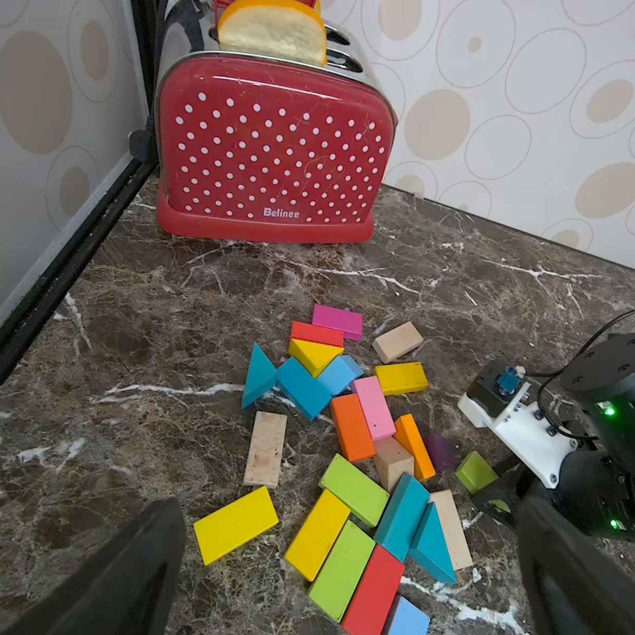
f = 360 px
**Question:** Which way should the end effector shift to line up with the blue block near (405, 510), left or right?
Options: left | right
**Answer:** right

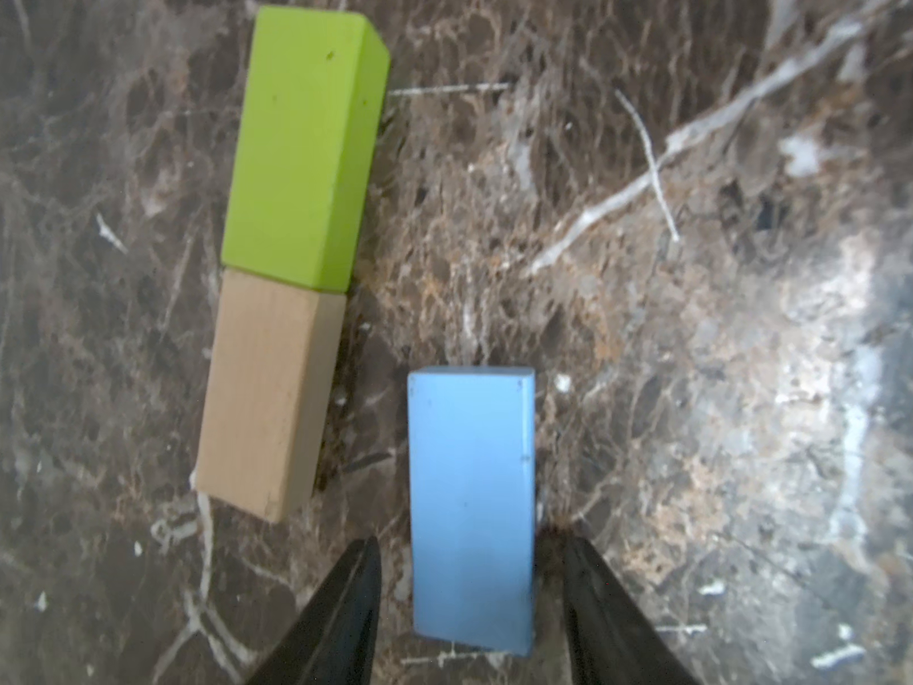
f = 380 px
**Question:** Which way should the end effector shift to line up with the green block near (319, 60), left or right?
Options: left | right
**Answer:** left

